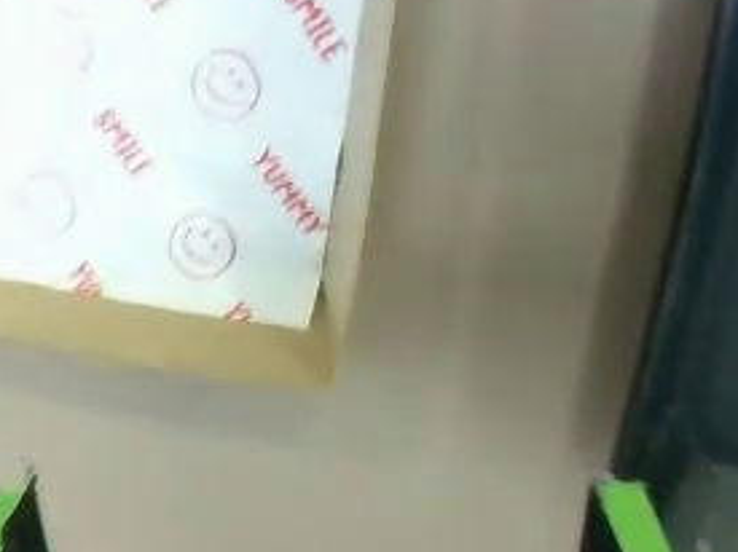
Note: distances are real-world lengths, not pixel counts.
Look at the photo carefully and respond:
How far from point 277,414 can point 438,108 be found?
0.10 meters

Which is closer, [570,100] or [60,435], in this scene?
[570,100]

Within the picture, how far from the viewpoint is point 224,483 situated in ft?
0.93

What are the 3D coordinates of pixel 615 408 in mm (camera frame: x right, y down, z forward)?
(68, 36, 260)

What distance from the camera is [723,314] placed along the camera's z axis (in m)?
0.24

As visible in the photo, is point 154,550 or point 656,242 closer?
point 656,242

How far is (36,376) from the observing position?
0.28 metres

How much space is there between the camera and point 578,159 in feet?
0.77

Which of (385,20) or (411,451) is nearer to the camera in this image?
(385,20)

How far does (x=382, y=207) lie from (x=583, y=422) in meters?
0.08

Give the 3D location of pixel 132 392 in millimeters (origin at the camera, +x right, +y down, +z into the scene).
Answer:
(-68, 34, 274)

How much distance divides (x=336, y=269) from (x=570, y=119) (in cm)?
6.9

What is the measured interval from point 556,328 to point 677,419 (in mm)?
42

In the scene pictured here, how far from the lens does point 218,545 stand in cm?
29.3

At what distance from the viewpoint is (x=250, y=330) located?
0.25 metres

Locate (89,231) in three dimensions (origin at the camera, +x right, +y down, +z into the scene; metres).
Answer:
(-0.075, -0.012, 0.253)

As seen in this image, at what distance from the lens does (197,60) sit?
0.768 feet

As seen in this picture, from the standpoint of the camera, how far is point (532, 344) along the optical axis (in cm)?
25.5

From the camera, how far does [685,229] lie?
0.21 m

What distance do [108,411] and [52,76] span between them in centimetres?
10.0

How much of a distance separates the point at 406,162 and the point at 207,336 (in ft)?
0.22
